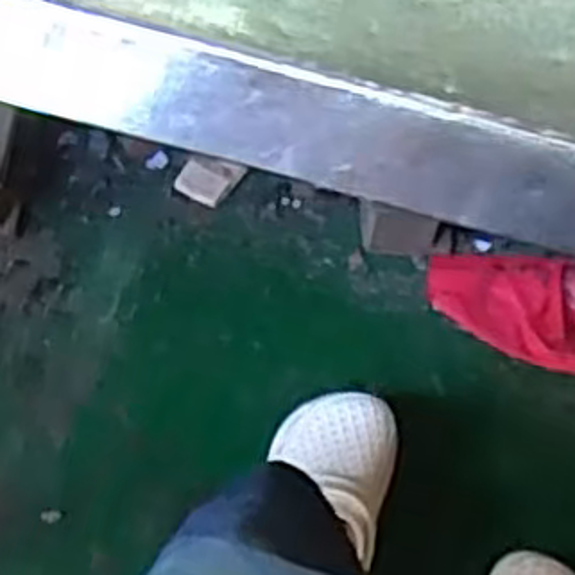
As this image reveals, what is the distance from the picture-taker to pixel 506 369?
46.92 inches

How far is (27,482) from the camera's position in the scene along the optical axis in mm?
1102

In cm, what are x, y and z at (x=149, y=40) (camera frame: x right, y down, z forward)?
(-6.0, -10.7, 47.4)

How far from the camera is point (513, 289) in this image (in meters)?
1.227

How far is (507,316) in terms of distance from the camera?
121.3 cm

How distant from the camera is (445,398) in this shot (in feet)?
3.851

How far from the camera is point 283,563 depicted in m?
0.573

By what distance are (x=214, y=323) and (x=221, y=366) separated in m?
0.051

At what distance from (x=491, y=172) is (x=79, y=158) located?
0.893 m

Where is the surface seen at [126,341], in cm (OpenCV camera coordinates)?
(-17.1, 5.7, 118.4)

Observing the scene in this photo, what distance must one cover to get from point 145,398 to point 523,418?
1.255 ft

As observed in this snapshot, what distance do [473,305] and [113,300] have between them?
38.6 cm

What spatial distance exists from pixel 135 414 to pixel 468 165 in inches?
29.13

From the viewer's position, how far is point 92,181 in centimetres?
127.1

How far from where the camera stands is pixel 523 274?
1.231 m

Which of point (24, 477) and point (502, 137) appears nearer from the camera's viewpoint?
point (502, 137)

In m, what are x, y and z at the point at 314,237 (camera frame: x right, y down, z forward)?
(0.029, -0.056, 1.249)

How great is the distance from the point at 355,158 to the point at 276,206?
796 mm

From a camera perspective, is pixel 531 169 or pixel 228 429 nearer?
pixel 531 169

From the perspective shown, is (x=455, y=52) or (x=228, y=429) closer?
(x=455, y=52)

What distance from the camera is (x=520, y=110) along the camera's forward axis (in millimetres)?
458
